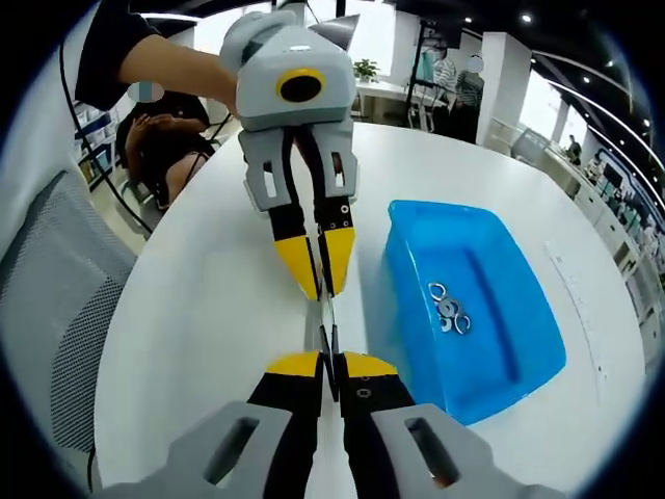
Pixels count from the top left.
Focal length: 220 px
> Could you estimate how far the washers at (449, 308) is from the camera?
About 157mm.
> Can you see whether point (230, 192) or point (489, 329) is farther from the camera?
Point (230, 192).
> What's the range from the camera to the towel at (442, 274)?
I can't see the towel here.
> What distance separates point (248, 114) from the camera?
About 107mm.
